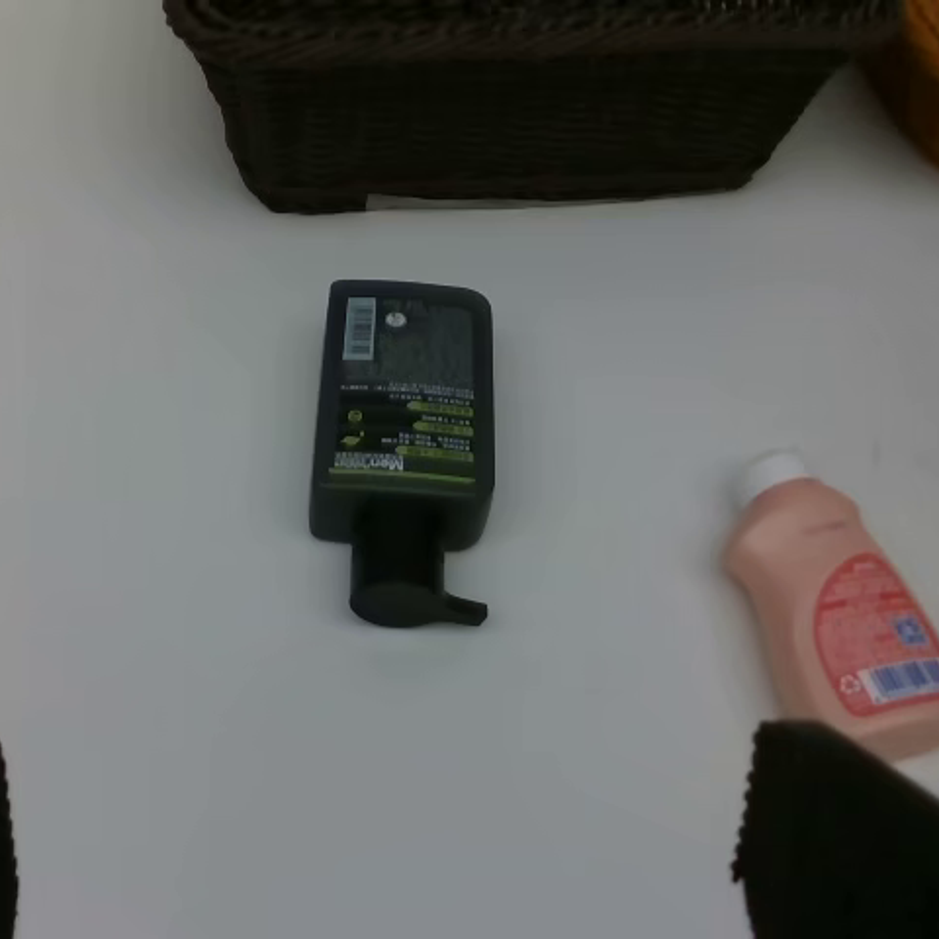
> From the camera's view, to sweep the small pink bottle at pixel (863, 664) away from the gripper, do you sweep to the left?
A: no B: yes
A: no
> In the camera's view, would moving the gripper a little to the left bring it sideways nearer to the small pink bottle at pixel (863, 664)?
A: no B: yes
A: no
